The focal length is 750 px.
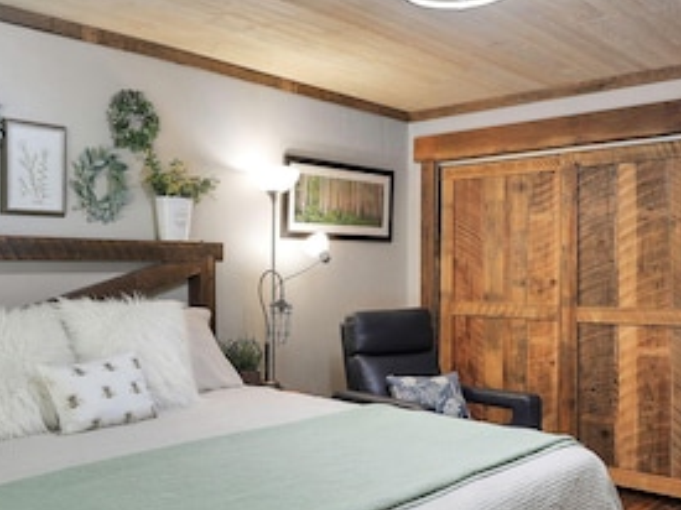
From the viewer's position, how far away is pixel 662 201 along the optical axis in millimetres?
4341

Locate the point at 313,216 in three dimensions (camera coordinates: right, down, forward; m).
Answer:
(-0.18, -0.23, 4.57)

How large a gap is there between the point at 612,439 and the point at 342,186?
7.11 ft

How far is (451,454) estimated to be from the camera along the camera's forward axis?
2.20m

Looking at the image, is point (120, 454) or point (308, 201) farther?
point (308, 201)

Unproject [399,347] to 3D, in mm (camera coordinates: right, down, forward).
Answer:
(317, 527, 4268)

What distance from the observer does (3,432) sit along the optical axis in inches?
88.9

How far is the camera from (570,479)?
7.12 feet

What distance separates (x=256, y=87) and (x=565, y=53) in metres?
1.62

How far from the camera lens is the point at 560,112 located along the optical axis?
4.68 m

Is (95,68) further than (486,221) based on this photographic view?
No

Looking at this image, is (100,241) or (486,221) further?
(486,221)

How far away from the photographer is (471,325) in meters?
5.07

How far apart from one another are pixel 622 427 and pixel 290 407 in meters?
2.37

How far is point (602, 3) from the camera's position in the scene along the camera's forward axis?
10.5 feet

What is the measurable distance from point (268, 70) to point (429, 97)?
3.88 feet

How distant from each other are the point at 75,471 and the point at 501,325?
11.4ft

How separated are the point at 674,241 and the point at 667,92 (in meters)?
0.81

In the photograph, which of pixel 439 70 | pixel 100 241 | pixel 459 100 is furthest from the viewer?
pixel 459 100

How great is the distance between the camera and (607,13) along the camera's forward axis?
333cm

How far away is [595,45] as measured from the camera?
380 cm

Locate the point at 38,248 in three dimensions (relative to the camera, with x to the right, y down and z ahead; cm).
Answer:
(-129, -3, 306)

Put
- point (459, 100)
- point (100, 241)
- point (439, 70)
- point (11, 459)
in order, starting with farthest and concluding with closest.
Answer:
point (459, 100) → point (439, 70) → point (100, 241) → point (11, 459)
